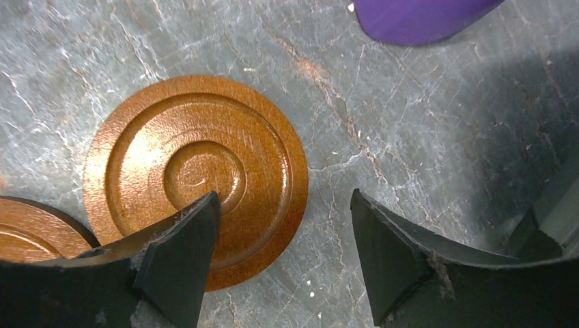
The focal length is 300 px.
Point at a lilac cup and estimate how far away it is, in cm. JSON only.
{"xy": [399, 22], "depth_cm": 17.9}
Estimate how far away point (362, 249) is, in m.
0.126
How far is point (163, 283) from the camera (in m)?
0.081
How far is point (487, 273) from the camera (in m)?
0.047
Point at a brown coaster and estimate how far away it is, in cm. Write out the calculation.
Location: (196, 138)
Edge pixels: (98, 130), (300, 221)
Size in pixels = √((300 − 98)² + (221 − 130)²) = 222 px
Real size ≈ 11.1 cm
Distance from the camera = focal length × real size ÷ size in pixels = 300 × 11.1 ÷ 222 = 15.0 cm
